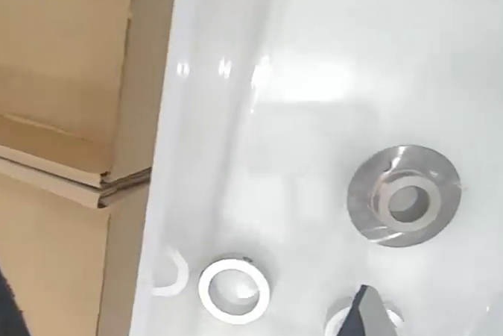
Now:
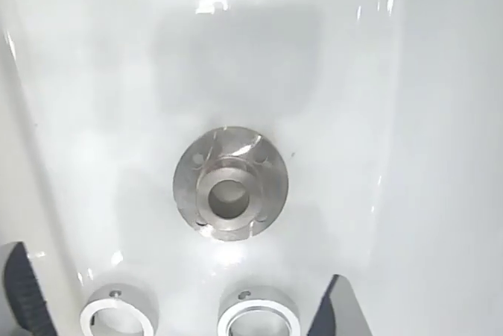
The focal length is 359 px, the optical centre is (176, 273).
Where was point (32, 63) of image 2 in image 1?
[280, 37]
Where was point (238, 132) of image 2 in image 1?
[433, 154]
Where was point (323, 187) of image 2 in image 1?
[479, 223]
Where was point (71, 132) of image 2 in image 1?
[283, 104]
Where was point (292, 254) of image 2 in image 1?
[426, 274]
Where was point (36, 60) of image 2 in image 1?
[285, 36]
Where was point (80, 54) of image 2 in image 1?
[325, 44]
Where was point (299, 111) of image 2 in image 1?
[487, 152]
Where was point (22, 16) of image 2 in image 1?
out of view
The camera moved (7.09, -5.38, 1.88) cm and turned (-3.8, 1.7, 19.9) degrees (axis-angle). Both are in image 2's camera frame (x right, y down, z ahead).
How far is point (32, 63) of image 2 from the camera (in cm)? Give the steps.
In image 1: (280, 37)
Lens distortion: too large to triangulate
Depth by eye: about 16.7 cm
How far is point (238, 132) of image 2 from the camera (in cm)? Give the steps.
In image 1: (433, 154)
Lens distortion: too large to triangulate
Depth by eye: about 16.5 cm
